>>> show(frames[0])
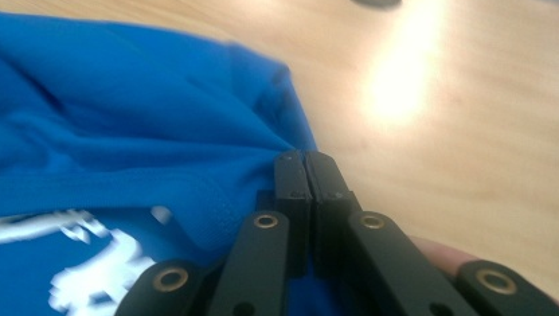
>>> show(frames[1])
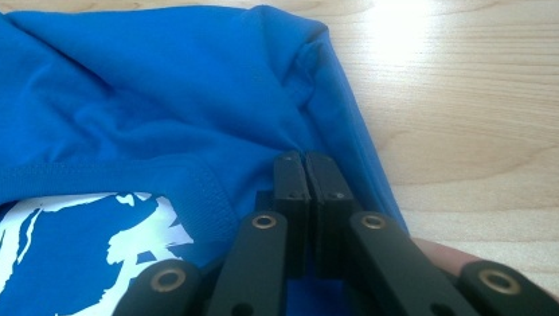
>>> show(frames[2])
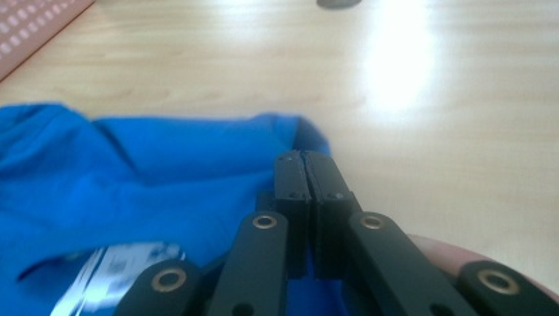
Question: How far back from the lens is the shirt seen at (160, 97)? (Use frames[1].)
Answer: 13.0 cm, roughly.

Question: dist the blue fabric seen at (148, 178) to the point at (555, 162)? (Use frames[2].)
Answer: 23.8 cm or so.

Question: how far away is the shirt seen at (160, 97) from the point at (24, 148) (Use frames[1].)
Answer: My estimate is 6.0 cm.

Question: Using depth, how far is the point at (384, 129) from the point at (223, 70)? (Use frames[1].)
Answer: 7.9 cm

